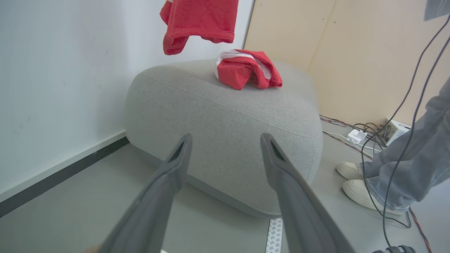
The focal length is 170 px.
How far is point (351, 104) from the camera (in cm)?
121.0
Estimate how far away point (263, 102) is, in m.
0.421
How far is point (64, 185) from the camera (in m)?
0.448
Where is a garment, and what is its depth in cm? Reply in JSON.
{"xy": [413, 181], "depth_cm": 52.2}
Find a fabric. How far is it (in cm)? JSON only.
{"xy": [239, 63], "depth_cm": 42.6}
